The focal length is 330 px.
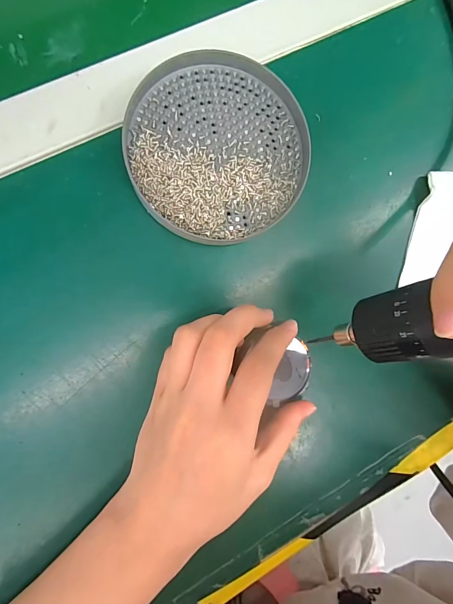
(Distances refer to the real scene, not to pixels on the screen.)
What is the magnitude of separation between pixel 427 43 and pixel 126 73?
0.713ft

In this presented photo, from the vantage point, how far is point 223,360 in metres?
0.169

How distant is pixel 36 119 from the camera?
0.203 meters

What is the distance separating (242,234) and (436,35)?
0.696 ft

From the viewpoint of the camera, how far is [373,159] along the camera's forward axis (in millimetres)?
238

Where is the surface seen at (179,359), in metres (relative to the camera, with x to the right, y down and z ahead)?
(-0.025, 0.030, 0.175)

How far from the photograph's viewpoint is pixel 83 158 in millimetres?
209

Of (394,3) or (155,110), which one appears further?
(394,3)

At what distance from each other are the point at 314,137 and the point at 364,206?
0.059 metres

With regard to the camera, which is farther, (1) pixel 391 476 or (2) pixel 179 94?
(1) pixel 391 476

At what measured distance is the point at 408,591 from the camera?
0.821ft

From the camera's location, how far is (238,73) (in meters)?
0.214

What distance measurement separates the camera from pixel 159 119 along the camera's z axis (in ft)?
0.678

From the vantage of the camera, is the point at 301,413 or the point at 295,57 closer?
the point at 301,413

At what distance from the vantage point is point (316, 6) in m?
0.232

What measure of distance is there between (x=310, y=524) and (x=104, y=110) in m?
0.305

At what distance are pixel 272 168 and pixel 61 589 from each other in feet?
0.886

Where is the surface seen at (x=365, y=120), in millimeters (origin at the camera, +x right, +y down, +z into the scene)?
(100, -131, 240)

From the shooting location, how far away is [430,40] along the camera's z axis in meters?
0.242

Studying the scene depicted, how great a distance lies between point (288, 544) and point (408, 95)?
1.076 feet

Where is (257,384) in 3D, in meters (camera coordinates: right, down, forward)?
(0.016, 0.043, 0.171)
